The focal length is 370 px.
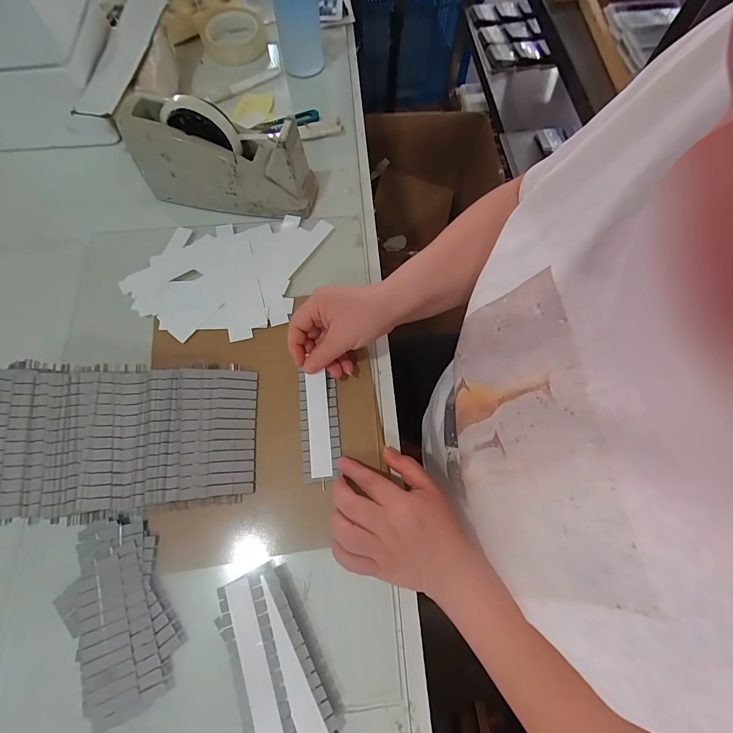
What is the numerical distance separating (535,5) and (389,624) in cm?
164.1

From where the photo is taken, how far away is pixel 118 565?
0.325 metres

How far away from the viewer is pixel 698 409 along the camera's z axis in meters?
0.183

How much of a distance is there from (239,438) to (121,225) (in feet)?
1.789

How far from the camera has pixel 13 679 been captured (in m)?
0.300

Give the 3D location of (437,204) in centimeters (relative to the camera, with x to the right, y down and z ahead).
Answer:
(21.1, -48.9, 111.3)

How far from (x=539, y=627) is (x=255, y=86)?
0.748 m

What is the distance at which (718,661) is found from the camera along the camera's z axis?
16.2cm

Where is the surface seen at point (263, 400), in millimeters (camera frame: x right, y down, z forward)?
(-111, 36, 388)

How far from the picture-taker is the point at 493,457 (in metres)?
0.278

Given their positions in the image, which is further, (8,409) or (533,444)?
(8,409)

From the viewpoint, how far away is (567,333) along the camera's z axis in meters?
0.244

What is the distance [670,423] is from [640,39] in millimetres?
888

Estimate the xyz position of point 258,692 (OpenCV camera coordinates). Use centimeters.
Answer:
(-8.7, 26.2, 29.0)

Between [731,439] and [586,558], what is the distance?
96 millimetres

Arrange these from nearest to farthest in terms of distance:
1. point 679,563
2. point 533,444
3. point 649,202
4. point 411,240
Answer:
point 679,563
point 649,202
point 533,444
point 411,240

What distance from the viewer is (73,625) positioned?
0.311 meters

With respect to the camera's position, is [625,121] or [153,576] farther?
[153,576]

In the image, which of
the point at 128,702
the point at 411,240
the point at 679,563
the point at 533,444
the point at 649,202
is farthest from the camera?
the point at 411,240

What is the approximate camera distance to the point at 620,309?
219mm

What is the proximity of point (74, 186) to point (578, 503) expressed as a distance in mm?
800

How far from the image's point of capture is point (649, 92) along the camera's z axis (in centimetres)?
21.3

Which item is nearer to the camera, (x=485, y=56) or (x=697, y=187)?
(x=697, y=187)
